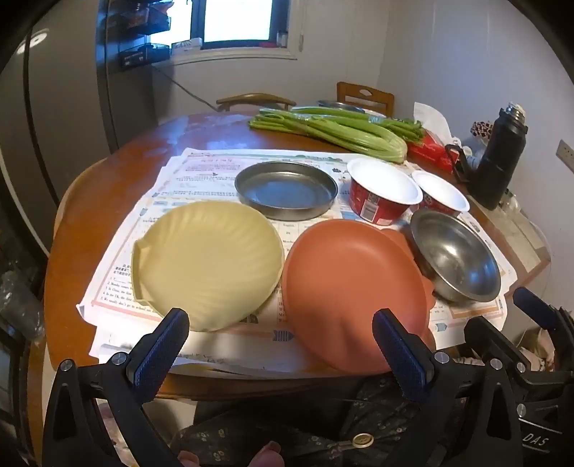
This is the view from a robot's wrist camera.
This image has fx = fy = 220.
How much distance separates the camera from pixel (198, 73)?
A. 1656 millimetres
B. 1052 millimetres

B. 1052 millimetres

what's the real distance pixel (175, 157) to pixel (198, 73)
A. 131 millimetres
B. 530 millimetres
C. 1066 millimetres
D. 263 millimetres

C. 1066 millimetres

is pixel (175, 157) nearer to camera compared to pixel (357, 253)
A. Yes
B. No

B. No

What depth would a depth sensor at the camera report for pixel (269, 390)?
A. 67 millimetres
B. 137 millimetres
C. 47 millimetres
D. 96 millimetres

B. 137 millimetres

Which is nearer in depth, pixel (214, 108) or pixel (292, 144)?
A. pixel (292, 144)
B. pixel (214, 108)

A. pixel (292, 144)

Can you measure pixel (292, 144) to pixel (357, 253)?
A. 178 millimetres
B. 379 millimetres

B. 379 millimetres

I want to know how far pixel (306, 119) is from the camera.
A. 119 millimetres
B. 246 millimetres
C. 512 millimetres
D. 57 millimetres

C. 512 millimetres

